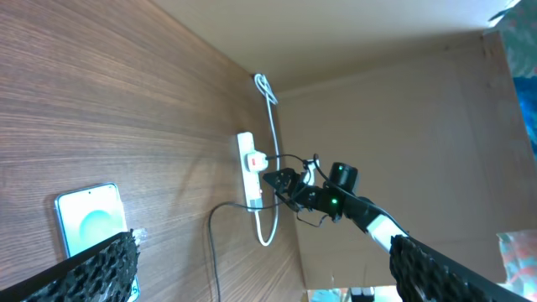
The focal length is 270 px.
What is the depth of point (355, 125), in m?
1.005
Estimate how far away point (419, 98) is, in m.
0.942
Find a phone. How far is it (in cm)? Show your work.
Pixel: (90, 210)
Endpoints: (59, 227), (123, 210)
Apparent size = √((123 − 59)² + (227 − 210)²) = 66 px
Actual size ≈ 7.1 cm
Distance = focal length × actual size / apparent size = 270 × 7.1 / 66 = 29.0 cm
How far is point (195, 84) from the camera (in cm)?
55.3
